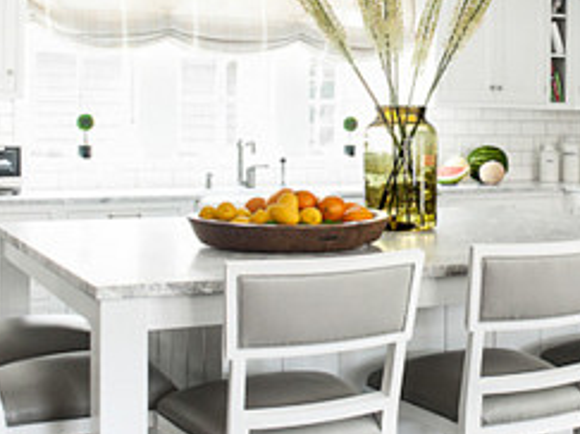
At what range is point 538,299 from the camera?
9.46ft

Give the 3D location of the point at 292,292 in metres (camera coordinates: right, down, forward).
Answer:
(0.01, 0.16, 2.61)

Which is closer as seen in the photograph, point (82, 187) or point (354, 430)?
point (354, 430)

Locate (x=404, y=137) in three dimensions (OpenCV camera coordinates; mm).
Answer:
(360, -252, 3861)

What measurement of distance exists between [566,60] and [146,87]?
2.58m

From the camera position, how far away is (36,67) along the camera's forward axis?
22.6 ft

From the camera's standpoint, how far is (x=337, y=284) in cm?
265

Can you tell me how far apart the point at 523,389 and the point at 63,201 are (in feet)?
11.8

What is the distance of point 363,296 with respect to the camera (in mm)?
2699

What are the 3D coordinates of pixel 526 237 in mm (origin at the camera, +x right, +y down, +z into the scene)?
(728, 60, 3736)

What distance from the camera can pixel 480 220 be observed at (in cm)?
432

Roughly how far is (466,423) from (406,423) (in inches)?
22.9

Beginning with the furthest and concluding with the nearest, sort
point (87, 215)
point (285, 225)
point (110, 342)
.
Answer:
point (87, 215) > point (285, 225) > point (110, 342)

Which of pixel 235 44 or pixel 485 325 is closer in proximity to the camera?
pixel 485 325

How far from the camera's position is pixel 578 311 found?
2.96 meters

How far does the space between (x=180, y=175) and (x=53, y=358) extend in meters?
3.77

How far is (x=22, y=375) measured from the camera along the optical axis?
10.7 feet

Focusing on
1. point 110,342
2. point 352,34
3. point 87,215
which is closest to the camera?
point 110,342

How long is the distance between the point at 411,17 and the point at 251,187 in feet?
4.78

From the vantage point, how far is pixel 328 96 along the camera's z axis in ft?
24.7

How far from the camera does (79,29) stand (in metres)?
6.70

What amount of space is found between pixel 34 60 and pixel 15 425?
4.06 meters

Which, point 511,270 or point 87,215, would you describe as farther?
point 87,215
